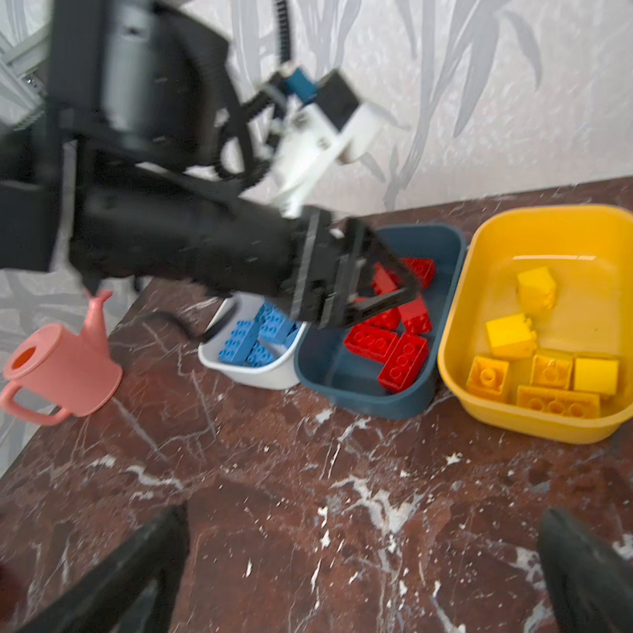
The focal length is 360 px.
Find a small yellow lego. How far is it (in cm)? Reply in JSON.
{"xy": [509, 333], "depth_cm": 36.7}
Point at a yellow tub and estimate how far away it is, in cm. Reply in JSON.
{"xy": [590, 240], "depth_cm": 40.8}
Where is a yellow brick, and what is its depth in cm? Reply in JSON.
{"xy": [594, 370], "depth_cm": 32.2}
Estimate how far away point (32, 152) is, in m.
0.162
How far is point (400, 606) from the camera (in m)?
0.291
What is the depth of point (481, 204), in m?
0.558
